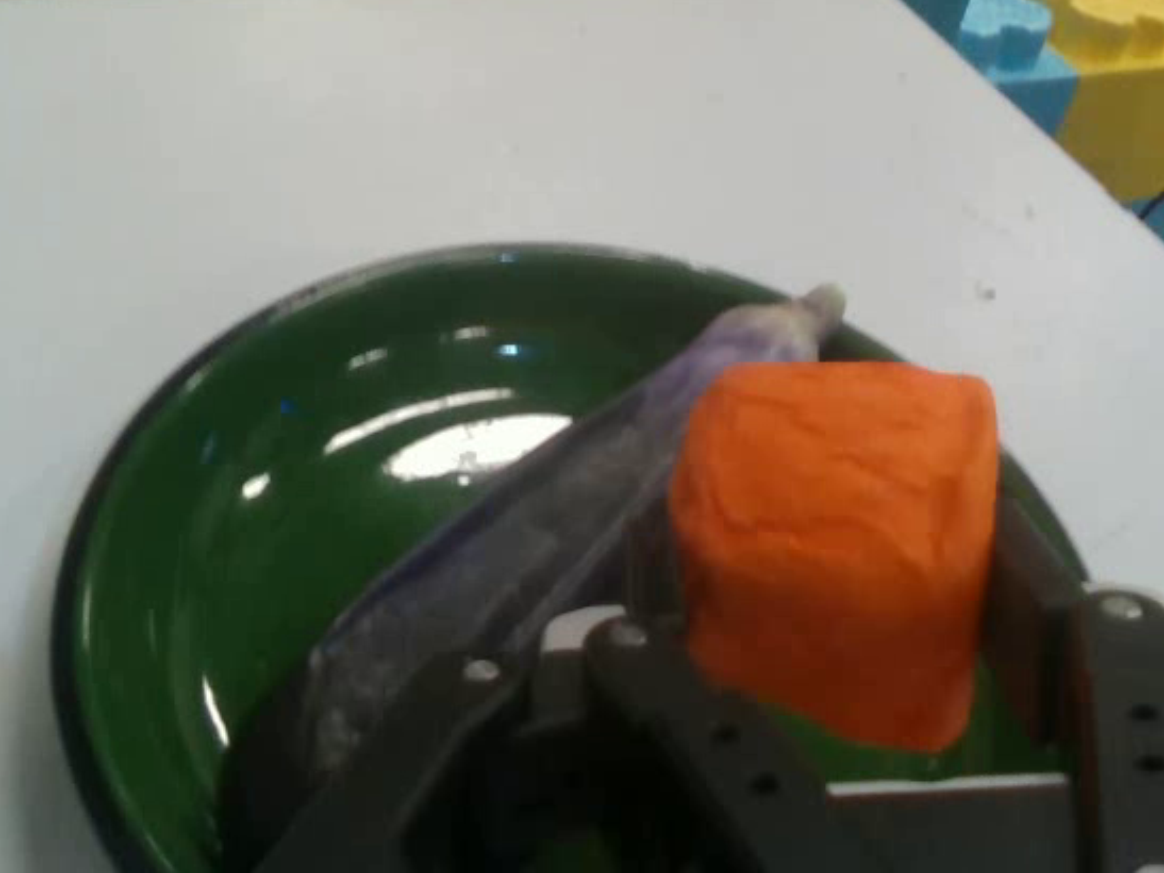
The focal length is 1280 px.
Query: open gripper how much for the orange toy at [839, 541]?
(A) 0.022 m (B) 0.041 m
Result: B
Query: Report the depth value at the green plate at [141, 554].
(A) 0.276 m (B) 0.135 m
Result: A
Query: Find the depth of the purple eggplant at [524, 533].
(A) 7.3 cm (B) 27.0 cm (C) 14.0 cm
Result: B
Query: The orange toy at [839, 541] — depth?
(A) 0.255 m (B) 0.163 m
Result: B
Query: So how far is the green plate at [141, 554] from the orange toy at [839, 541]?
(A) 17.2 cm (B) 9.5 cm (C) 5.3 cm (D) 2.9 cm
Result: A
